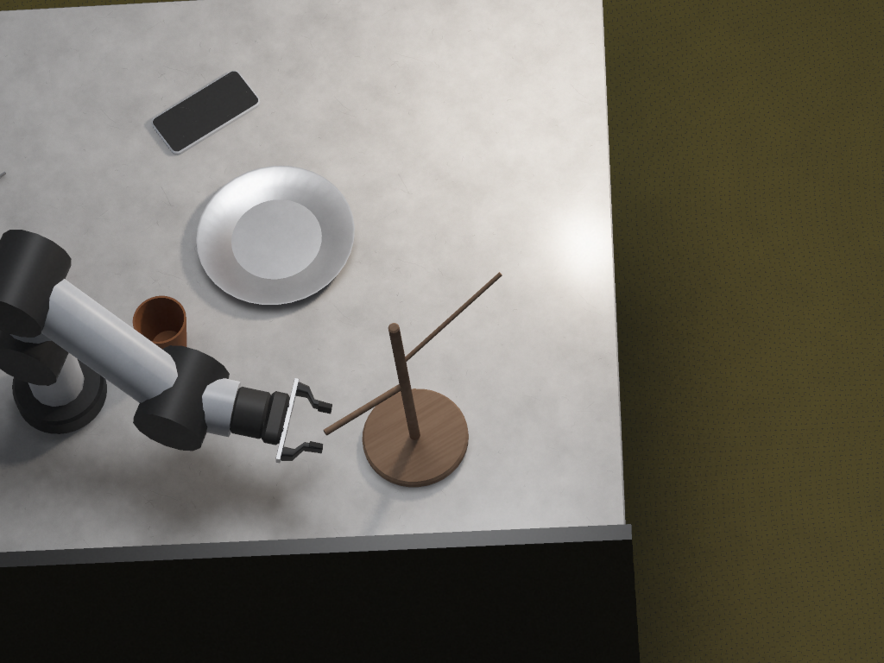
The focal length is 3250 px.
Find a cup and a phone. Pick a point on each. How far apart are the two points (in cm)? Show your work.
Cup: at (161, 321), depth: about 439.0 cm
Phone: at (205, 112), depth: about 455.9 cm
Difference in the image plane: about 29.7 cm
Depth difference = 455.9 - 439.0 = 16.9 cm
Distance = sqrt(difference in the image plane^2 + depth difference^2) = sqrt(29.7^2 + 16.9^2) = 34.2 cm
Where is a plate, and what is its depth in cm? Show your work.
Location: (275, 235)
Edges: (197, 235), (353, 235)
Size in the image = 353 - 197 = 156 px
Actual size: about 21.6 cm
Distance from the camera = focal length * actual size / size in the image = 3250 * 21.6 / 156 = 450.0 cm
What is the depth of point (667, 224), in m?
5.45
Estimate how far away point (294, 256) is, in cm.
444.5
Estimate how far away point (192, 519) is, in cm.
428.0
